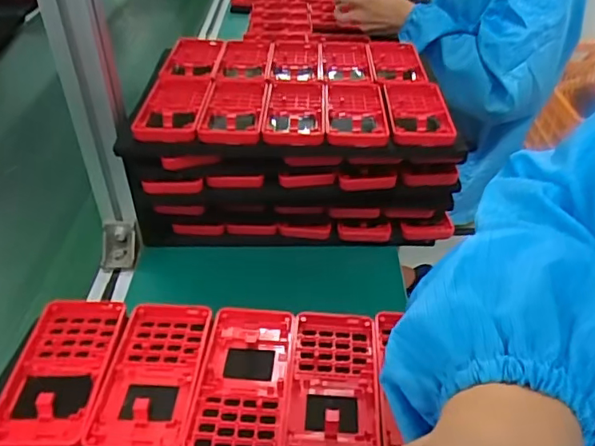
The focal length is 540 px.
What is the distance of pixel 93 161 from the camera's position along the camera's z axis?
582mm

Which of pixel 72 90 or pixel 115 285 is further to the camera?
pixel 115 285

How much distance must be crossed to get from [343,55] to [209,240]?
0.955 feet

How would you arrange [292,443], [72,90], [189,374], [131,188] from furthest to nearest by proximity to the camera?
[131,188] → [72,90] → [189,374] → [292,443]

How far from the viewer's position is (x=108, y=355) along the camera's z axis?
0.396 meters

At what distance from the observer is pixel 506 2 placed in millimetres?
825

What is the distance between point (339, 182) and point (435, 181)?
102 millimetres

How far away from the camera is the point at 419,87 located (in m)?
0.613

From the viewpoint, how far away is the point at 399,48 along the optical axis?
2.316 ft

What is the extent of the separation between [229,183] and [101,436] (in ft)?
0.947

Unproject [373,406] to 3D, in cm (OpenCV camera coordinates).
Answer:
(5.2, 12.5, 36.7)

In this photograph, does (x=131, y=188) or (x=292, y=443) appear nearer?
(x=292, y=443)

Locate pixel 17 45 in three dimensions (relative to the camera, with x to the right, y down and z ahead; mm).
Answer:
(-607, -387, 1188)

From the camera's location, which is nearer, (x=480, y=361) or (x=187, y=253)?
(x=480, y=361)

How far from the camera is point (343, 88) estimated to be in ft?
1.988

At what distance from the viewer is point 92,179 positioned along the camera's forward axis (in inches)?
23.58

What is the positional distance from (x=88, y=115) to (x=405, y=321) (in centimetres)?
42.4

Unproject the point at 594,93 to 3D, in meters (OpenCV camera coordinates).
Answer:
(1.086, -0.475, 1.949)

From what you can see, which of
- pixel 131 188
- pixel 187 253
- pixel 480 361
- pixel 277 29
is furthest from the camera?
pixel 277 29

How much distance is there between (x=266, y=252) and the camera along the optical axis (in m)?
0.644

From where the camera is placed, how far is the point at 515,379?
197 millimetres

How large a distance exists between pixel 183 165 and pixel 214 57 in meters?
0.218

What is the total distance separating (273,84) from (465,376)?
0.471 m
